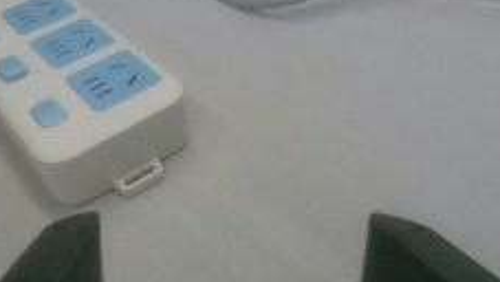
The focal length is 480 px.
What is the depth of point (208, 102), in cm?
24.7
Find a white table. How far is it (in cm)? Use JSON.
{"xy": [410, 128], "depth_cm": 22.1}
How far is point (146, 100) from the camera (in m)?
0.204
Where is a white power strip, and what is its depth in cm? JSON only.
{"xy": [60, 87], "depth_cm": 21.7}
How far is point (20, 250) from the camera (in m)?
0.199
